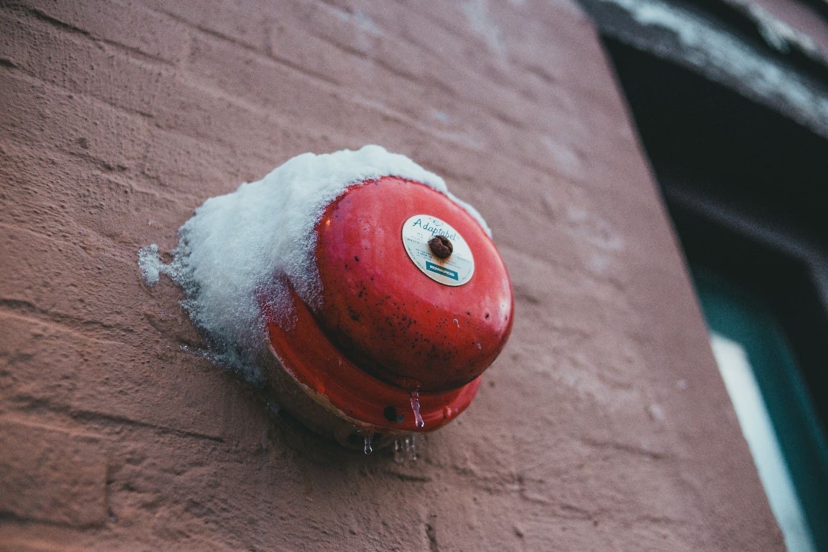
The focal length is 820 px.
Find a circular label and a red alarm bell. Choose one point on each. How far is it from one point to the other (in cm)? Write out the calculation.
Circular label: at (432, 261), depth ≈ 54.9 cm
Red alarm bell: at (391, 316), depth ≈ 51.8 cm
Offset across the image ≈ 4.4 cm
Depth offset = 54.9 - 51.8 = 3.1 cm
Distance = √(offset across the image² + depth offset²) = √(4.4² + 3.1²) = 5.4 cm
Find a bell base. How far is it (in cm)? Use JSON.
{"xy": [346, 385], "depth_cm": 54.1}
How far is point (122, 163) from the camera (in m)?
0.617
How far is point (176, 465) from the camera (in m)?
0.530
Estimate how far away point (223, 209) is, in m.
0.623
